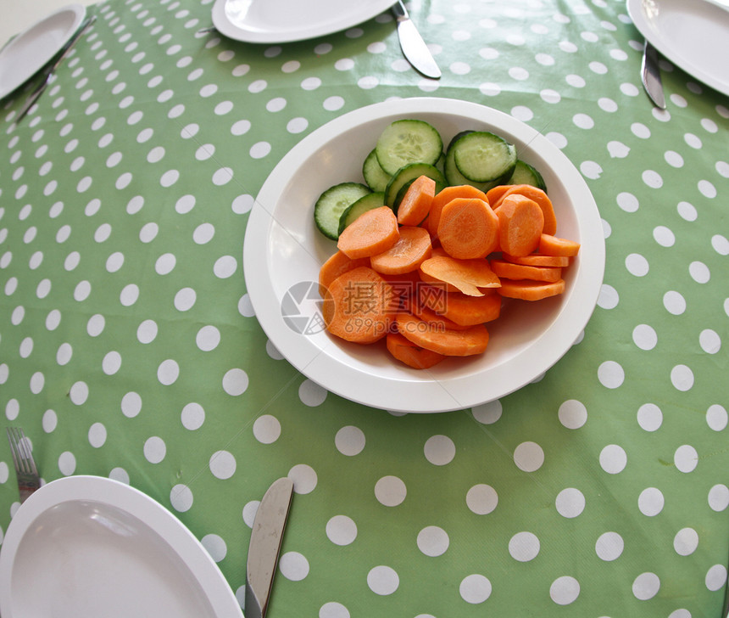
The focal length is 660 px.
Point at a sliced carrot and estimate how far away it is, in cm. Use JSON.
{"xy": [443, 338], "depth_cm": 40.2}
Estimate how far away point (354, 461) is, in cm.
41.5
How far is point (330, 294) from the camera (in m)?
0.44
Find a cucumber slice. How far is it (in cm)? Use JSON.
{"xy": [408, 144], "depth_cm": 47.7}
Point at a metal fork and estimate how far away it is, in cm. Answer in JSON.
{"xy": [23, 463], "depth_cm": 45.5}
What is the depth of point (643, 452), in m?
0.41
